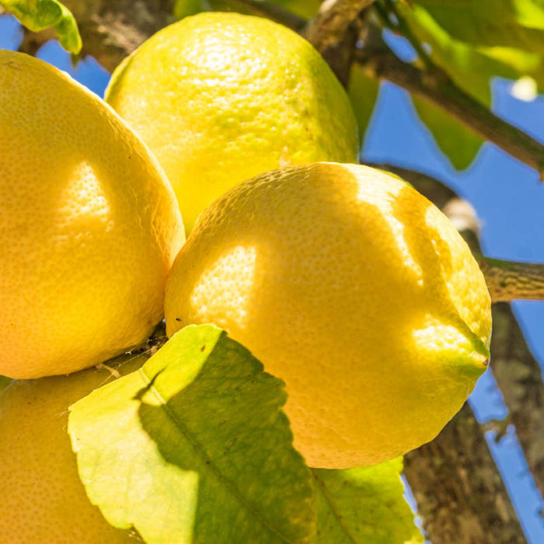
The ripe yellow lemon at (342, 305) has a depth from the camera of 22.6 cm.
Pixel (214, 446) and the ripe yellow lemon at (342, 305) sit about 3.9 cm from each other.
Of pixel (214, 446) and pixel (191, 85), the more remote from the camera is pixel (191, 85).
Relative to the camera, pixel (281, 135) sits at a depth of 28.7 cm.
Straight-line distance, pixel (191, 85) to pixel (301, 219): 7.1 cm.
